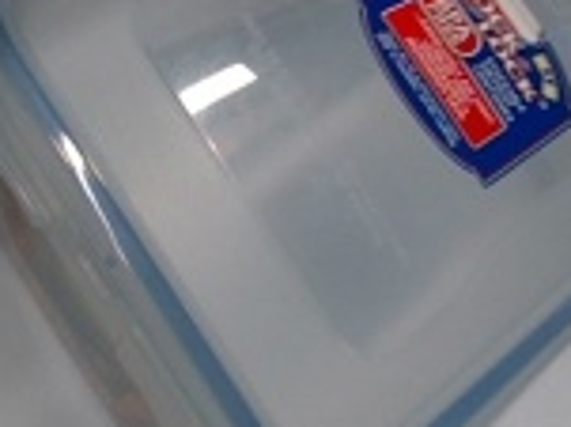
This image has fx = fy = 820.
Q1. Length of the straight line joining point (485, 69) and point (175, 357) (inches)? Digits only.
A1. 4.0

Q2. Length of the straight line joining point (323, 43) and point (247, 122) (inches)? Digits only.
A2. 1.1

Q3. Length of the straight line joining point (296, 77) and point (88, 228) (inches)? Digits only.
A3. 2.1

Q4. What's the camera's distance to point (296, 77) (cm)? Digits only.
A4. 16.6

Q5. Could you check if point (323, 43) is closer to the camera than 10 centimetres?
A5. No.

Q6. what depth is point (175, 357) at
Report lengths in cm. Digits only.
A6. 13.6

